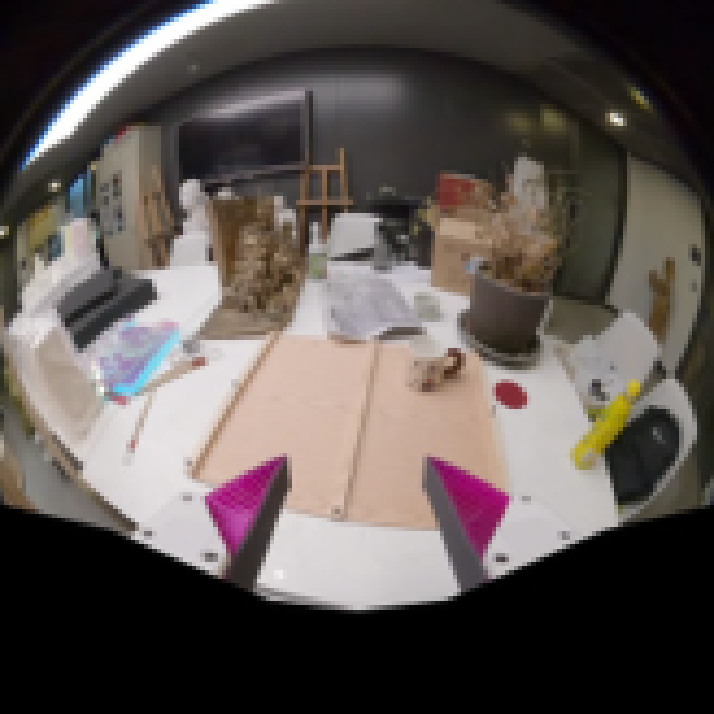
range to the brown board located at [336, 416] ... 0.54 metres
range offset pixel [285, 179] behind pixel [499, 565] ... 2.20 metres
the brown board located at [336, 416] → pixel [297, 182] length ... 2.55 metres
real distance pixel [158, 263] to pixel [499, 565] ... 3.28 metres
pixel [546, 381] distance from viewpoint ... 0.62 metres
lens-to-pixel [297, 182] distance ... 2.28 metres
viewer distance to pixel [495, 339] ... 0.68 metres
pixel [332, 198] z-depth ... 2.31 metres
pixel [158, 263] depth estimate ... 2.28 metres
